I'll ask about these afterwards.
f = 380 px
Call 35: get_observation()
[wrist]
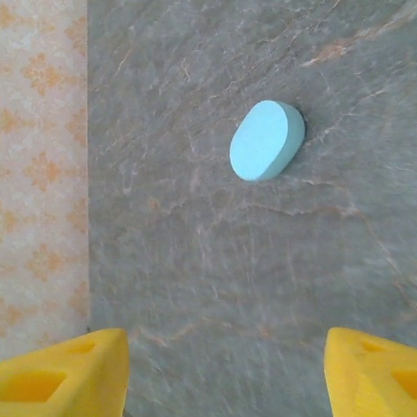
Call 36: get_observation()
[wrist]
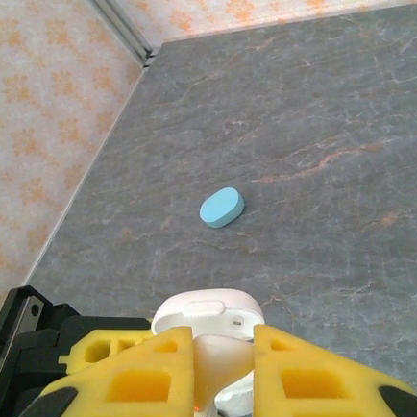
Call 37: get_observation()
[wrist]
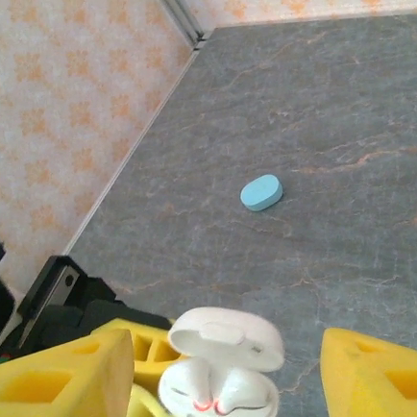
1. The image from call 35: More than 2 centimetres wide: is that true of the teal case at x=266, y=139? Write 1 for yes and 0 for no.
1
